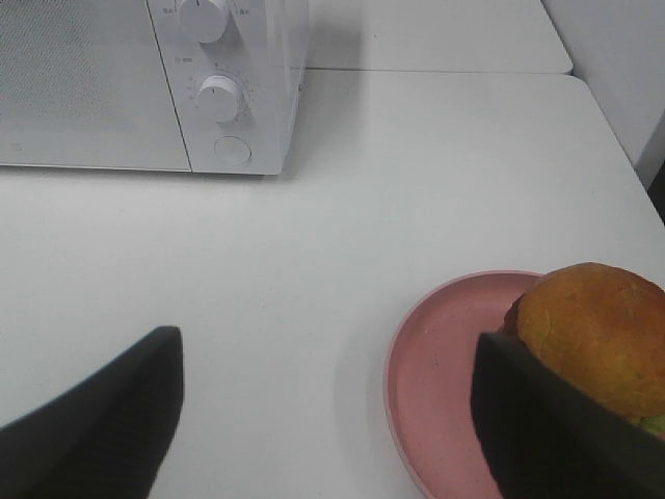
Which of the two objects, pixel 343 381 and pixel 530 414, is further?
pixel 343 381

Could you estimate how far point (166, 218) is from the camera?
506 millimetres

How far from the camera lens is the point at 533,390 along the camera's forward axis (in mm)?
93

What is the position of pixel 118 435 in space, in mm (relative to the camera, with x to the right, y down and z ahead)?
(-34, 32, 83)

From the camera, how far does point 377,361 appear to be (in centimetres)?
39.3

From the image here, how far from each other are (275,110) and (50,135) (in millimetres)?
223

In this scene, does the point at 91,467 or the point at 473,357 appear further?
the point at 473,357

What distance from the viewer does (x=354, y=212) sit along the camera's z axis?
1.666ft

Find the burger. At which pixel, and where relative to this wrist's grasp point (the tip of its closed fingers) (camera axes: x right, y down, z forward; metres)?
(597,323), offset (0.144, 0.019, 0.164)

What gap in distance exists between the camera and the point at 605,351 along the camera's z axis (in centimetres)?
27.8

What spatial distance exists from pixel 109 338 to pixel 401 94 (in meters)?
0.441

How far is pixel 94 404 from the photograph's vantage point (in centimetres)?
8.0

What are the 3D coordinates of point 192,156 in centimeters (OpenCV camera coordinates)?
(-13.8, -7.4, 51.6)

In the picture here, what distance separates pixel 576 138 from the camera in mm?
583

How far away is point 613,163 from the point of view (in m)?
0.551

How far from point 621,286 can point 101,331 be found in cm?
37.0

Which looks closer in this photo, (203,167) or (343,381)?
(343,381)

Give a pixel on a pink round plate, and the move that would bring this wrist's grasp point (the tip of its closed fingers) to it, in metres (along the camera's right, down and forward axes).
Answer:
(442,355), offset (0.083, 0.063, 0.273)

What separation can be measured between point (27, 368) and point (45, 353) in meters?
0.015
